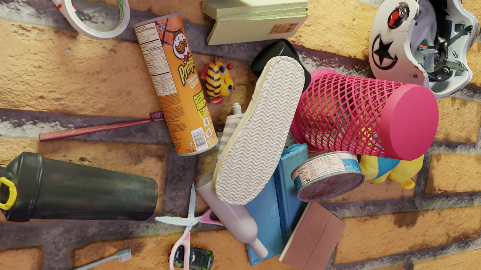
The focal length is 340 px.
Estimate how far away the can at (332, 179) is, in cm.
65.1
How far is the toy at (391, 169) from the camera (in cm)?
83.9
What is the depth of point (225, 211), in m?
0.624
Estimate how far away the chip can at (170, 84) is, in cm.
55.9
